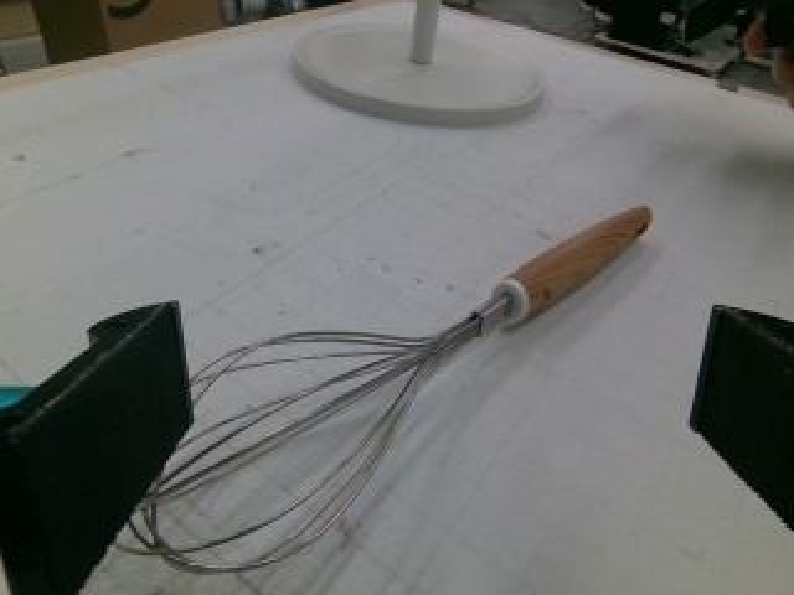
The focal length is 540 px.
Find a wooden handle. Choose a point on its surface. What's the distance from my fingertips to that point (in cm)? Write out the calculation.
Where the fingertips would meet: pixel (433, 333), depth ≈ 11.4 cm
Wooden handle: pixel (571, 264), depth ≈ 23.4 cm
Ahead = object depth − fingertip depth = 23.4 − 11.4 = 12.0 cm
Right of the fingertips ≈ 7.1 cm
Down from the fingertips ≈ -2.2 cm
Straight-line distance = √(ahead² + right² + down²) = √(12.0² + 7.1² + (-2.2)²) = 14.1 cm
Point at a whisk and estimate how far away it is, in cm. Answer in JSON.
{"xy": [363, 395], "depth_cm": 19.2}
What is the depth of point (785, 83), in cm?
35.4
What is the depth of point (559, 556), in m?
0.154
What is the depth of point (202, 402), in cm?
18.1
